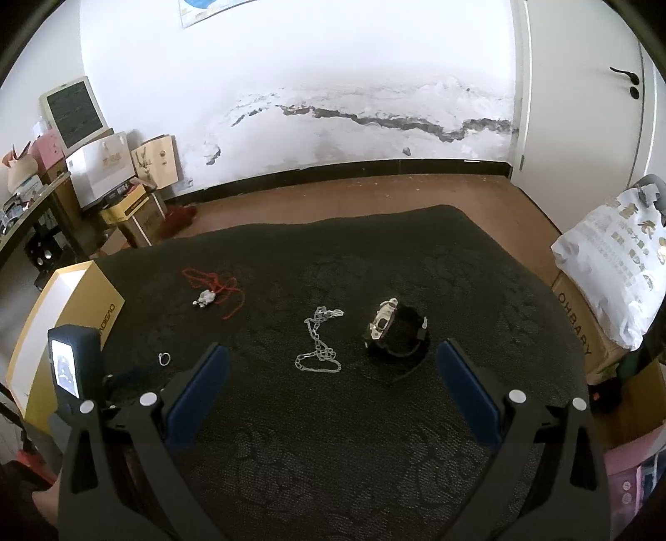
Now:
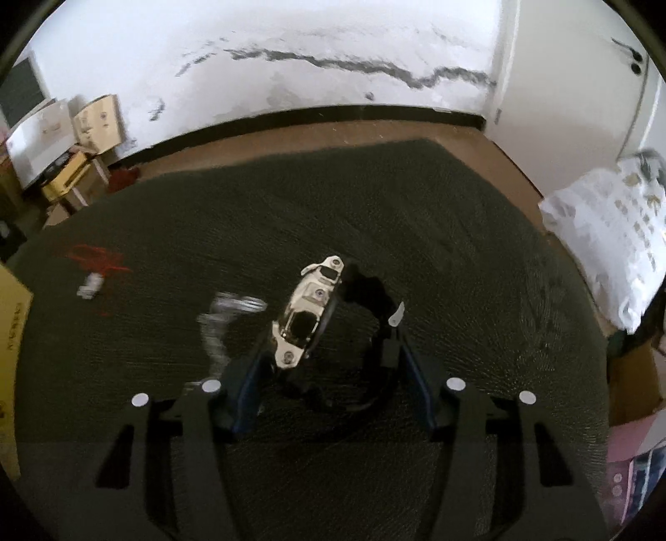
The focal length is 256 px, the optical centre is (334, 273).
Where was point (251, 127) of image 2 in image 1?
[300, 179]
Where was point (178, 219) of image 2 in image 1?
[276, 260]
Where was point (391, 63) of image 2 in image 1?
[424, 119]
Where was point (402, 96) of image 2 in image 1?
[435, 150]
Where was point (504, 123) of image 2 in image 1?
[527, 168]
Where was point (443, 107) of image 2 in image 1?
[472, 158]
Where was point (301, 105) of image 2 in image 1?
[345, 160]
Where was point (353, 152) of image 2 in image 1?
[395, 220]
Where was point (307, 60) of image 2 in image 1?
[350, 118]
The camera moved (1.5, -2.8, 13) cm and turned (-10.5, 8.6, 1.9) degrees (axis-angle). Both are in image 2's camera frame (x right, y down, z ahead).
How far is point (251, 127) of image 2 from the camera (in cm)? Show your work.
Same point in image 1: (300, 179)
Lens distortion: too large to triangulate
Depth by eye ≈ 122.6 cm
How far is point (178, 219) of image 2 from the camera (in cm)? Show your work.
Same point in image 1: (276, 260)
Lens distortion: too large to triangulate
Depth by eye ≈ 21.8 cm
